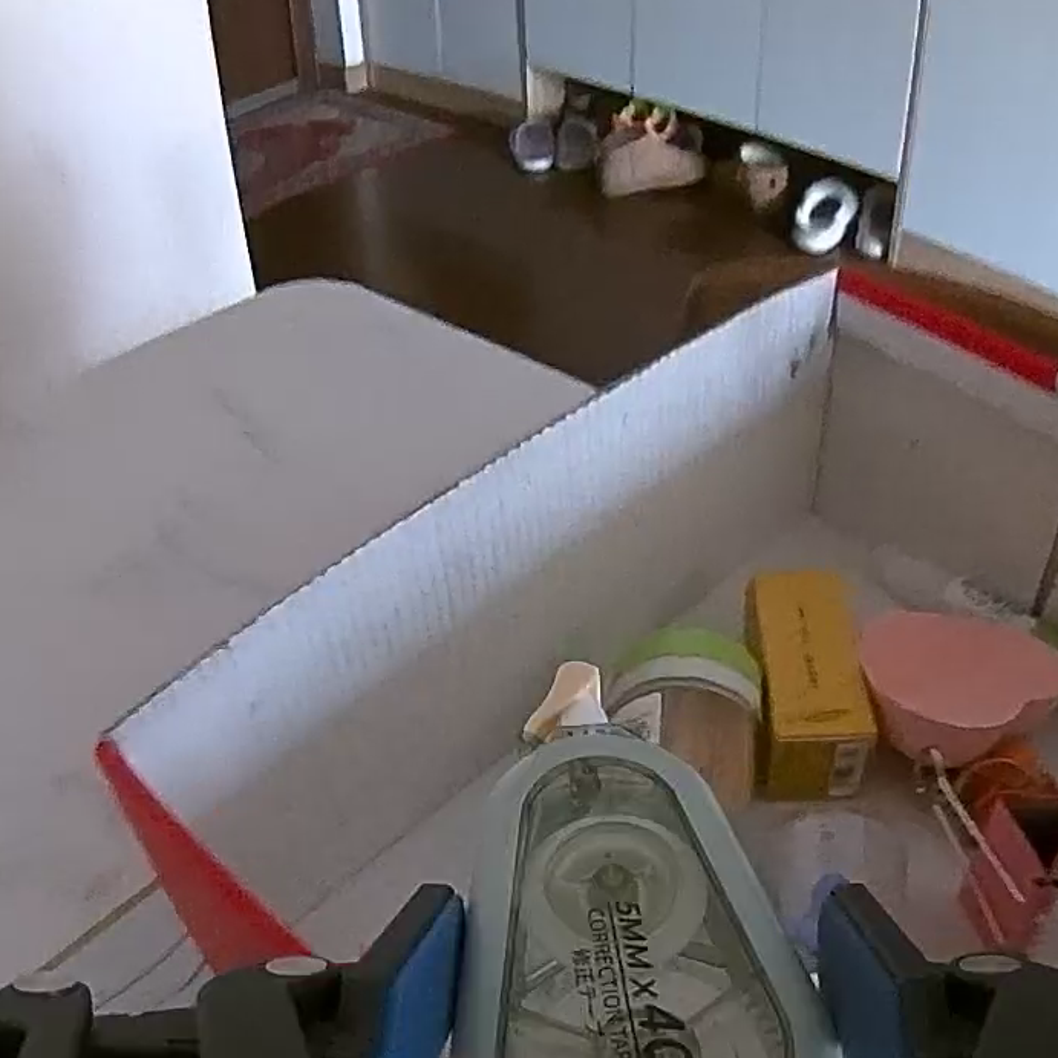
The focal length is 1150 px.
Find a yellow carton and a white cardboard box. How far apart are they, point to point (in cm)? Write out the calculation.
Yellow carton: pixel (803, 634), depth ≈ 33.5 cm
White cardboard box: pixel (317, 766), depth ≈ 27.5 cm
Difference across the image ≈ 13.1 cm
Depth difference = 33.5 − 27.5 = 6.0 cm
Total distance = √(difference across the image² + depth difference²) = √(13.1² + 6.0²) = 14.4 cm
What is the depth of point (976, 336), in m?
0.323
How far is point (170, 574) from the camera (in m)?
0.399
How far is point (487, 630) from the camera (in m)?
0.306
